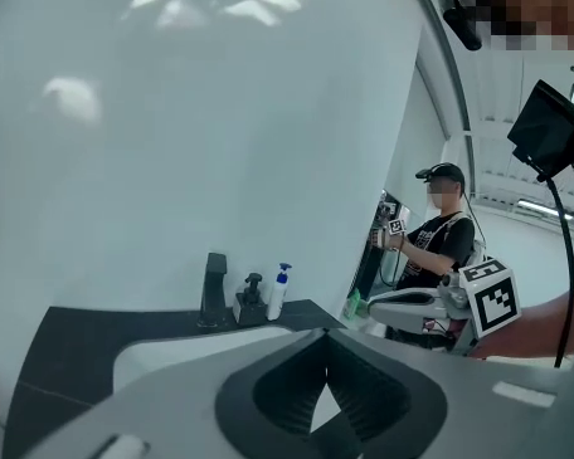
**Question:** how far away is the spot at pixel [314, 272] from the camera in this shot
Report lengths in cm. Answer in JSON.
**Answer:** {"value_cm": 72.6}

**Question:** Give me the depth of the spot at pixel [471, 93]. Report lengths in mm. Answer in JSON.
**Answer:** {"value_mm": 1172}

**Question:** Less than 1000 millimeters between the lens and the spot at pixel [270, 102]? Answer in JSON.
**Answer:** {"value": true}

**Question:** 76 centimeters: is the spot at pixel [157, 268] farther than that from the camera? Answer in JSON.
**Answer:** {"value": false}

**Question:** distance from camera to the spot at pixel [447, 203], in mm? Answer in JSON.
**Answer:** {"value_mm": 786}

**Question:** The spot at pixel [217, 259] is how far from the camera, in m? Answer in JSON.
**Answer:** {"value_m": 0.432}

